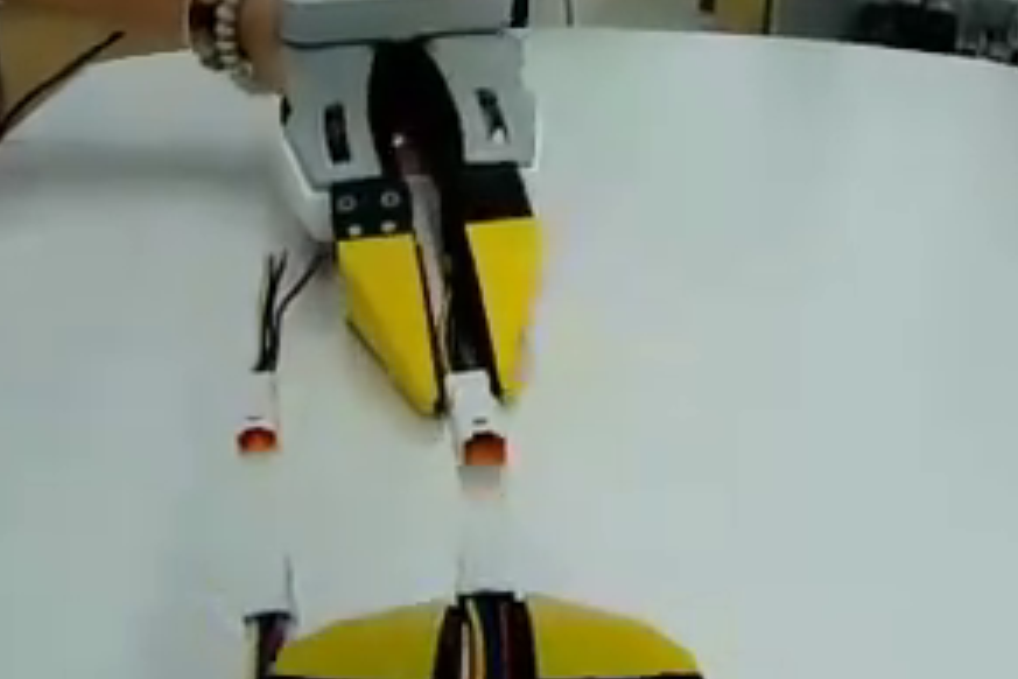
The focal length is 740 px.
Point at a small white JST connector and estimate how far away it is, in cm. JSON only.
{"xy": [470, 407], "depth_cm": 17.8}
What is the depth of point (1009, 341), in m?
0.213
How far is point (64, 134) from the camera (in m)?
0.402
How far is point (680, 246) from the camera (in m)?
0.270
